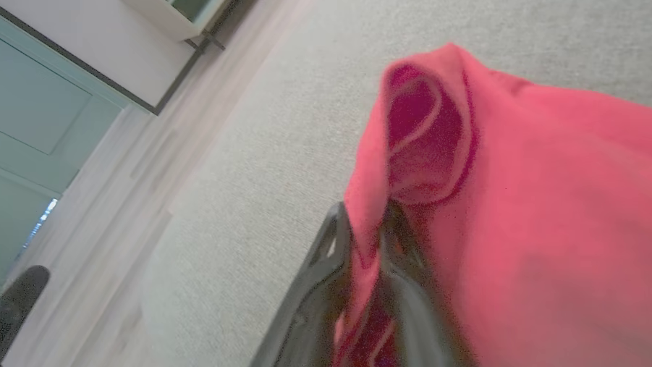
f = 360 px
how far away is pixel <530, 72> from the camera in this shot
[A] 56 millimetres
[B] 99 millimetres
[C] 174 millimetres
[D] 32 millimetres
C
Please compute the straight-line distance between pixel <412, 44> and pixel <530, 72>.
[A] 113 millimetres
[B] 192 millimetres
A
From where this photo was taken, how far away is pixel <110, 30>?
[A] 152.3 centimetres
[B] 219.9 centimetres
B
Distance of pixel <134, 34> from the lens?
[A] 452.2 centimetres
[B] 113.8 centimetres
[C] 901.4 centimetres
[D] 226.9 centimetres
D
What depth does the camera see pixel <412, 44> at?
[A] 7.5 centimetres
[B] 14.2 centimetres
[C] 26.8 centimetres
C
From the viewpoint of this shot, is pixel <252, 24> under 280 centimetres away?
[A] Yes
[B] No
A
